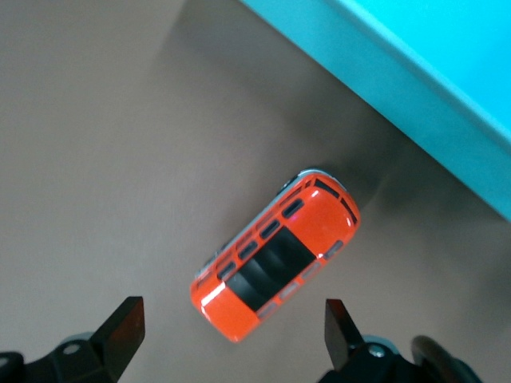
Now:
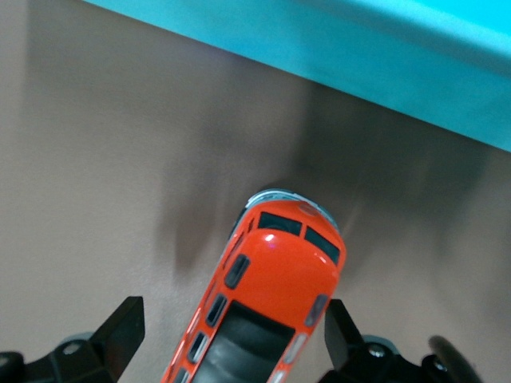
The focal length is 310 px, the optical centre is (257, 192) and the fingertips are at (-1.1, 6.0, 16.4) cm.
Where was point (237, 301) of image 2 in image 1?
[286, 227]
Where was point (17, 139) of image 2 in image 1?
[146, 77]
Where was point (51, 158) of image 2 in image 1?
[166, 99]
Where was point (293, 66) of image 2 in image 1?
[364, 91]
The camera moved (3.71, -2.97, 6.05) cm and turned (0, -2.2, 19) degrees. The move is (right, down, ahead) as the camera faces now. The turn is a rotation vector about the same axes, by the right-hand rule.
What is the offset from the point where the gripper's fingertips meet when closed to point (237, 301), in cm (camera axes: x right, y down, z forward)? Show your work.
In image 1: (286, 227)
Lens distortion: small
Without the rotation = (286, 227) rotated by (0, 2.2, -19) degrees = (308, 214)
Parallax in y = 214 - 301 = -87 px
Pixels from centre = 214 - 192 = 22 px
Depth = (focal length · move down - pixels from centre · move ahead) / parallax = (310 · (-2.97) - 22 · 6.05) / (-87) = (-920.7 - 133.1) / (-87) = -1053.8 / (-87) = 12.1 cm
Right of the camera = (x - centre x) · depth / focal length = (237 - 257) · 12.1 / 310 = -0.8 cm
Down from the camera = (y - centre y) · depth / focal length = (301 - 192) · 12.1 / 310 = 4.3 cm
From the fingertips = (right, down, depth) - fingertips = (-0.8, 4.3, 12.1) - (-1.1, 6.0, 16.4) = (0.3, -1.7, -4.3) cm
Is that point where the fingertips would close? no
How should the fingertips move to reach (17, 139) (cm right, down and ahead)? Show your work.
In image 1: (146, 77)
Lens distortion: small
Without the rotation = (146, 77) rotated by (0, 2.2, -19) degrees = (128, 119)
Parallax in x = 128 - 17 = 111 px
Pixels from centre = 128 - 257 = -129 px
Depth = (focal length · move right - pixels from centre · move ahead) / parallax = (310 · 3.71 - (-129) · 6.05) / 111 = (1150.1 - (-780.45)) / 111 = 1930.55 / 111 = 17.4 cm
Right of the camera = (x - centre x) · depth / focal length = (17 - 257) · 17.4 / 310 = -13.5 cm
Down from the camera = (y - centre y) · depth / focal length = (139 - 192) · 17.4 / 310 = -3.0 cm
From the fingertips = (right, down, depth) - fingertips = (-13.5, -3.0, 17.4) - (-1.1, 6.0, 16.4) = (-12.4, -9.0, 1.0) cm
Is that point where the fingertips would close? no
